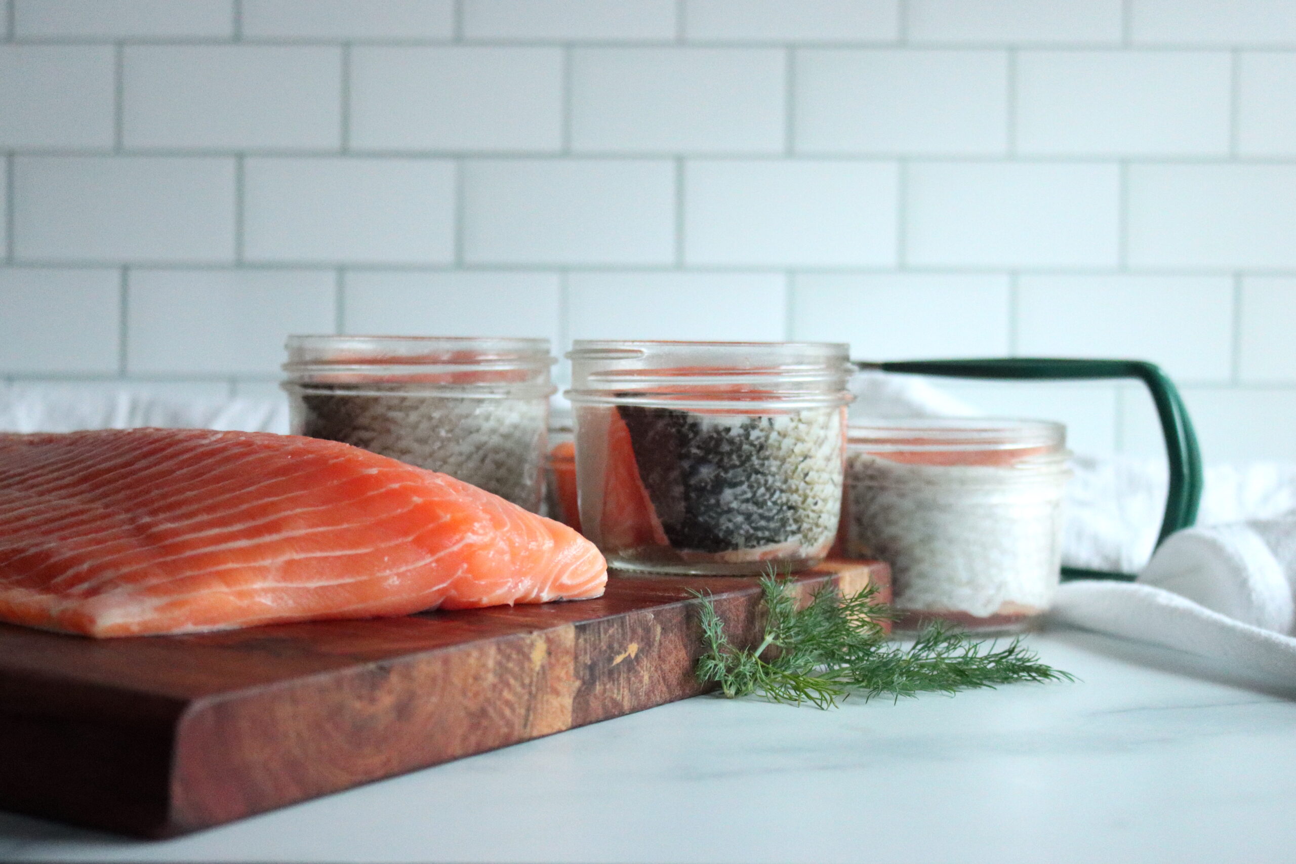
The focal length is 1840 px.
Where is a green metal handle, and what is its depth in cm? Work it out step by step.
Pixel: (1090, 371)
Edge pixels: (859, 363), (1199, 477)
Span in the image = √((1199 − 859)² + (477 − 363)²) = 359 px
True span ≈ 12.5 cm
Distance = focal length × true span ÷ span in the image = 1840 × 12.5 ÷ 359 = 64.1 cm
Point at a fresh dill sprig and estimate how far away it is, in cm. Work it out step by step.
Pixel: (853, 652)
Edge pixels: (702, 639), (1073, 677)
Span in the image = √((1073 − 702)² + (677 − 639)²) = 373 px
True span ≈ 10.9 cm
Distance = focal length × true span ÷ span in the image = 1840 × 10.9 ÷ 373 = 53.8 cm
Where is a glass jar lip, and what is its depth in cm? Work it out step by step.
Pixel: (701, 347)
Edge pixels: (567, 353), (849, 350)
Span in the image = √((849 − 567)² + (353 − 350)²) = 282 px
True span ≈ 8.8 cm
Distance = focal length × true span ÷ span in the image = 1840 × 8.8 ÷ 282 = 57.4 cm
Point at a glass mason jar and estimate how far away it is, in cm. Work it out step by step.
Pixel: (711, 452)
Edge pixels: (575, 447), (843, 457)
Span in the image = √((843 − 575)² + (457 − 447)²) = 268 px
True span ≈ 8.2 cm
Distance = focal length × true span ÷ span in the image = 1840 × 8.2 ÷ 268 = 56.3 cm
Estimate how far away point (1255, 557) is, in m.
0.605
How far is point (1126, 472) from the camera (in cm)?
78.8
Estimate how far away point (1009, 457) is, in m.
0.605
